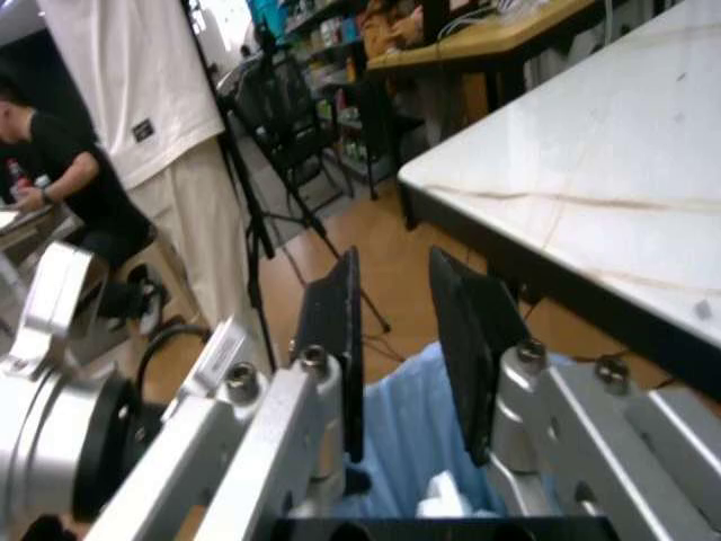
Prompt: I need to know which is nearer the camera, pixel (566, 292) or pixel (338, 156).
Response: Pixel (566, 292).

Prompt: Looking at this photo, what's the depth of pixel (626, 157)?
Response: 0.32 metres.

Prompt: Depth of pixel (341, 52) from the viewer?
Response: 2.66 metres.

Prompt: please estimate depth for pixel (390, 34)
Response: 1.75 metres.

Prompt: which of pixel (291, 35) and pixel (134, 70) does the camera see from farther away
Response: Pixel (291, 35).

